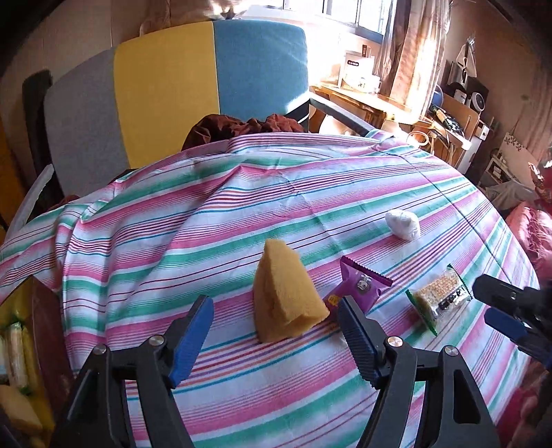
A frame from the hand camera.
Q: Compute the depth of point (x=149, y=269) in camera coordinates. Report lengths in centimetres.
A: 19.6
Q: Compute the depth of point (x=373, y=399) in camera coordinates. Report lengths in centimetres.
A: 13.2
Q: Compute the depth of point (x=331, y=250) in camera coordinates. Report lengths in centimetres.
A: 23.4
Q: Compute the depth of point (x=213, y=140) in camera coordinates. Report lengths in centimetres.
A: 45.7
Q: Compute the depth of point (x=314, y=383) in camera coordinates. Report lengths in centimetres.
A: 14.5
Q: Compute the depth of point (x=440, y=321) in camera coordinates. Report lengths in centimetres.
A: 15.8
